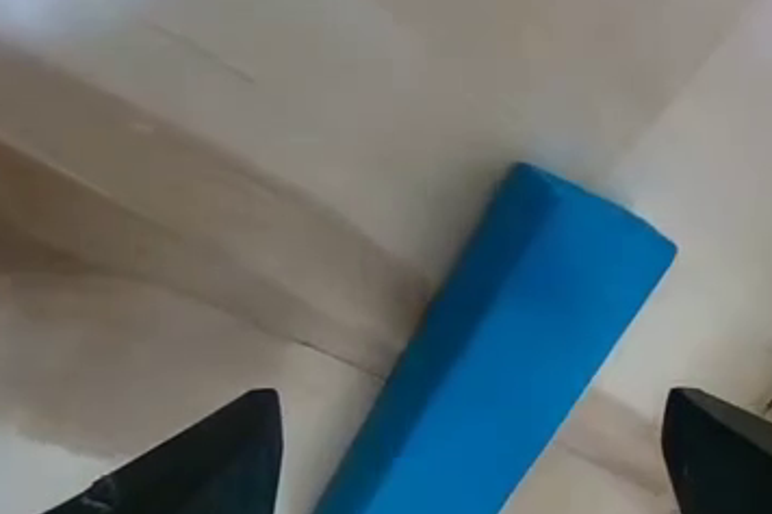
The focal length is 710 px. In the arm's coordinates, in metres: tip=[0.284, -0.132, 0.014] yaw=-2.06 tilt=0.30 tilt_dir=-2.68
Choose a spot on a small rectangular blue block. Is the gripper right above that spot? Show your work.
Small rectangular blue block: at (564, 263)
Where the gripper would land: (468, 376)
Error right in the picture ≈ 0.016 m
Error up in the picture ≈ 0.019 m
Picture right, in the arm's axes = (cos(yaw), sin(yaw)) = (cos(-2.06), sin(-2.06)) = (-0.470, -0.883)
Picture up, in the arm's axes = (-sin(yaw), cos(yaw)) = (0.883, -0.470)
Move = error right × picture right + error up × picture up = 0.016 × (-0.470, -0.883) + 0.019 × (0.883, -0.470) = (0.009, -0.023) m
Goal = tip + move = (0.284, -0.132) + (0.009, -0.023) = (0.293, -0.155) m
Distance to move = √(0.009² + (-0.023)²) = 0.025 m
Lined up (within 0.02 m)? 0.025 ≥ 0.02, so no
